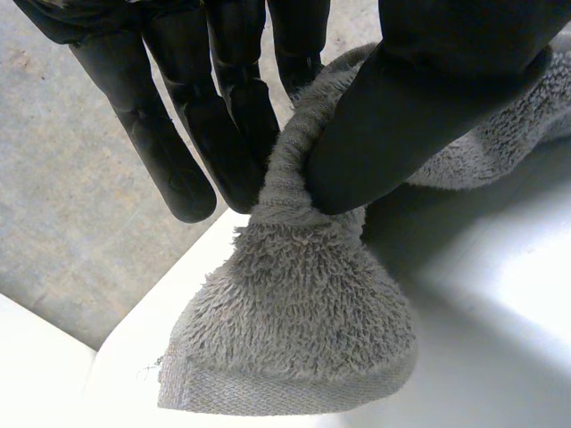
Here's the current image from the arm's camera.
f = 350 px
Input: Report the depth value at the spot at (60, 222). Report lengths in mm. Roughly is fine. Number only.
Output: 610
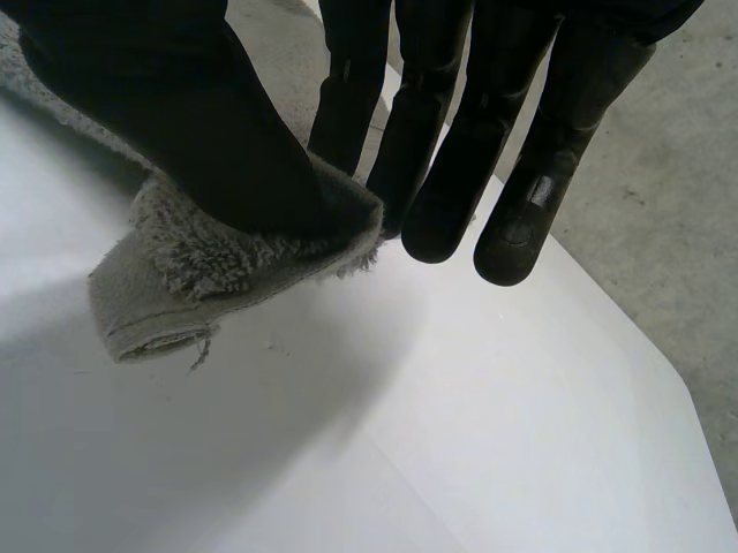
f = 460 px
Input: Report the depth value at the spot at (707, 318). Report lengths in mm. Roughly is fine. Number only.
Output: 584
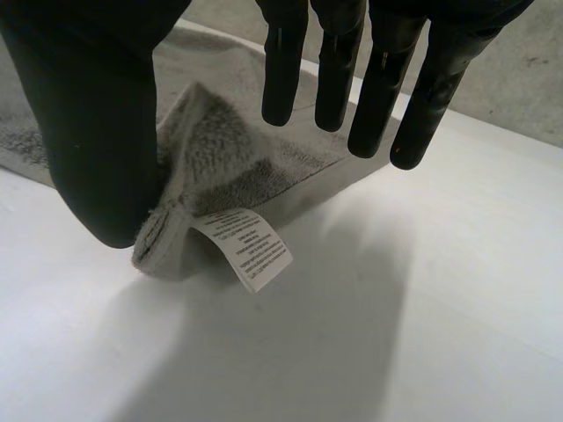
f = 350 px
Input: Report the depth value at the spot at (50, 381). Report lengths in mm. Roughly is fine. Number only.
Output: 100
